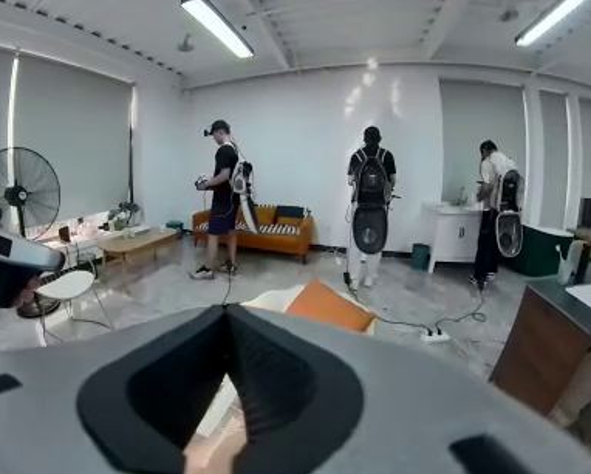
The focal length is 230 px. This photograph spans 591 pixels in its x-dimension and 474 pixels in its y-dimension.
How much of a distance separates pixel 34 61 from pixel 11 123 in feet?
2.60

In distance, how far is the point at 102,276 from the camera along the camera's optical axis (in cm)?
214.9

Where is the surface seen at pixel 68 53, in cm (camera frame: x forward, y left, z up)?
(131.1, 251.1, 209.4)

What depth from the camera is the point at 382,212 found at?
224.3 centimetres

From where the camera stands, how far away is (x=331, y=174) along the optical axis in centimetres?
340.1

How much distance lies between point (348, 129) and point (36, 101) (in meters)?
4.04

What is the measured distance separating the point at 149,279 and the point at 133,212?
1.22 m

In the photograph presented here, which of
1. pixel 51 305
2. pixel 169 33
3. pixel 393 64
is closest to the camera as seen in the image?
pixel 51 305

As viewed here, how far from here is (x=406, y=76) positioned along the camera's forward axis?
283.4cm

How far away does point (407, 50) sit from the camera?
261.0cm

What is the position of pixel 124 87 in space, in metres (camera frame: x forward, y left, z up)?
(2.356, 2.438, 2.195)

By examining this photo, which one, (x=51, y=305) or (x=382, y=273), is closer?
(x=51, y=305)

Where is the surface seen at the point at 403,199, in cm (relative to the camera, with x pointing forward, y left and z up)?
(328.5, -151.6, 48.4)

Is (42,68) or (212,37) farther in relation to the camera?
(212,37)

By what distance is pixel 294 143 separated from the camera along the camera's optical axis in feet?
11.10

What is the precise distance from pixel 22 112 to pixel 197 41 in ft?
7.72

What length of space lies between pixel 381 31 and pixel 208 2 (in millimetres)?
2187

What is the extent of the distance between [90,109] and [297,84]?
3.04m

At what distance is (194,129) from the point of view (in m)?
3.60

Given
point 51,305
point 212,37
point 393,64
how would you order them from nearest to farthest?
point 51,305
point 212,37
point 393,64

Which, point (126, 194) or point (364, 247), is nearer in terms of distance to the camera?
point (364, 247)

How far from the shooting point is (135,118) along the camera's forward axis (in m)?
2.64

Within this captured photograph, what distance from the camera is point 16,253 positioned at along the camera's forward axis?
131 mm
